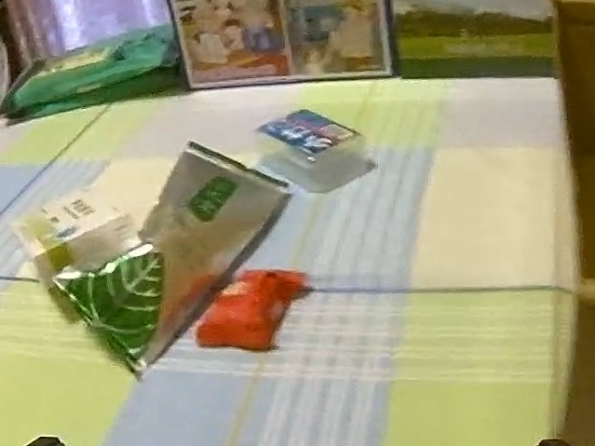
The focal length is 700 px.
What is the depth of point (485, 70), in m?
0.644
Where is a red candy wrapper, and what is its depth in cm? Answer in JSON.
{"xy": [246, 316], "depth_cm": 40.3}
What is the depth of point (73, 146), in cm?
67.0
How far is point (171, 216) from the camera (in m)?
0.438
